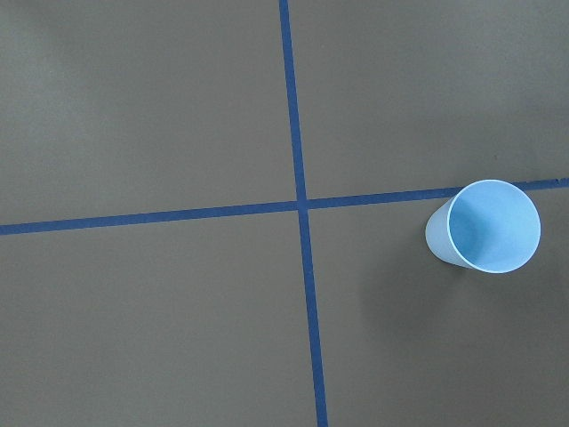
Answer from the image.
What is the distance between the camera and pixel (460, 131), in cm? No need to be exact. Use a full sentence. The z-distance from the camera to pixel (460, 131) is 43 centimeters.
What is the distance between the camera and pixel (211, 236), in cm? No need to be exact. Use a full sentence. The z-distance from the camera to pixel (211, 236) is 42 centimeters.
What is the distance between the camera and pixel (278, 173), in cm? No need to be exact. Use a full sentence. The z-distance from the camera to pixel (278, 173) is 43 centimeters.
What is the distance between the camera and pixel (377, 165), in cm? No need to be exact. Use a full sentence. The z-distance from the camera to pixel (377, 165) is 43 centimeters.
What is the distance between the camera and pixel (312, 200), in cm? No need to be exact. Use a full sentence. The z-distance from the camera to pixel (312, 200) is 42 centimeters.
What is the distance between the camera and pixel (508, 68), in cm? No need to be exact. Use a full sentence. The z-distance from the camera to pixel (508, 68) is 44 centimeters.
